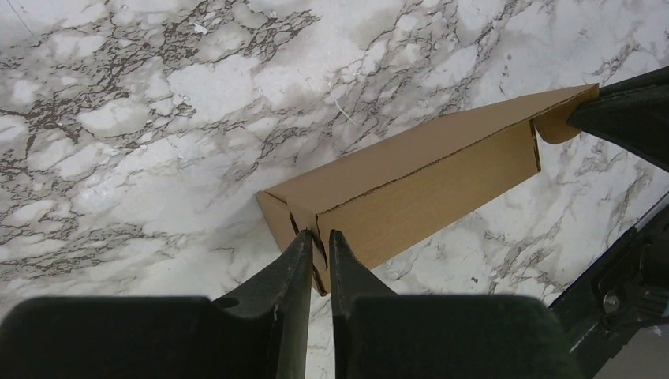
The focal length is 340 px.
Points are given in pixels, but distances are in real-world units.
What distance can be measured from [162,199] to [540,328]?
0.807ft

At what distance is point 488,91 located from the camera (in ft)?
1.119

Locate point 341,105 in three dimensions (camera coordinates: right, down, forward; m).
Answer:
(0.003, -0.072, 0.282)

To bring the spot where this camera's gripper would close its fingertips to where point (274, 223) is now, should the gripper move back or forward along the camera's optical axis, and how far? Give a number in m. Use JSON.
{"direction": "forward", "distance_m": 0.081}

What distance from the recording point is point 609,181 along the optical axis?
42.3 centimetres

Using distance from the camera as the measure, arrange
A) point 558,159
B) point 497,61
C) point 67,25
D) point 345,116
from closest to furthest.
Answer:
point 67,25 < point 345,116 < point 497,61 < point 558,159

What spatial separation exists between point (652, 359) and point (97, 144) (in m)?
0.678

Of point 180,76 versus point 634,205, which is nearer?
point 180,76

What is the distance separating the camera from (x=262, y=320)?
0.159 ft

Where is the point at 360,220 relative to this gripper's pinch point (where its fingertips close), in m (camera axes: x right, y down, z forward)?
(0.019, -0.005, 0.027)

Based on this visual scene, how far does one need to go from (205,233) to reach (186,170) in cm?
4.6

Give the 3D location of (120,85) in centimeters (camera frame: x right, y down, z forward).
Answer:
(-14.2, -7.1, 22.2)

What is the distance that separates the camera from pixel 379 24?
0.956 feet

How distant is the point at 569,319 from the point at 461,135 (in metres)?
0.340

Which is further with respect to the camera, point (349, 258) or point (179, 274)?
point (179, 274)

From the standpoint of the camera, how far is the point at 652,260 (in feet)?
1.402

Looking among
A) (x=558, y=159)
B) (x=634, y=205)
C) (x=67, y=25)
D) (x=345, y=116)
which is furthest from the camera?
(x=634, y=205)

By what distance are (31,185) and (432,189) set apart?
9.53 inches

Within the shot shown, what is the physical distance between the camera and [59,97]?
0.210 m

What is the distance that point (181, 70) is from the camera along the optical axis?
0.235 m

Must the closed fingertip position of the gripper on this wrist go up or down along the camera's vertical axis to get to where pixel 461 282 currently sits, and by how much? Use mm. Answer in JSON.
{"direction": "down", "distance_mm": 69}

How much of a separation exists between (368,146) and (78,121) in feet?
0.674

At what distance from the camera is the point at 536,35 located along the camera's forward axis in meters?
0.363

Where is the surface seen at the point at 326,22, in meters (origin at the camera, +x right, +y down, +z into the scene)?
(-0.009, -0.137, 0.273)

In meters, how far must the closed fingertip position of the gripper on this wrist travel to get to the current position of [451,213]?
0.094

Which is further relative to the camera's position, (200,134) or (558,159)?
(558,159)

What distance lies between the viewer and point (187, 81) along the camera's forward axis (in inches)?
9.32
